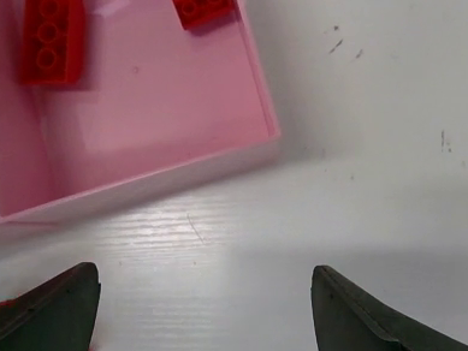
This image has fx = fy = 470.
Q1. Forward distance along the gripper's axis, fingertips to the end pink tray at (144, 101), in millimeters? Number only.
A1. 166

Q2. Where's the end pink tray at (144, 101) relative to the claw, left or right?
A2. left

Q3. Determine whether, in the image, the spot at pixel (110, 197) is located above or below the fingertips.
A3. above

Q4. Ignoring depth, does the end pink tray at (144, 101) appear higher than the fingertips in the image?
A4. yes

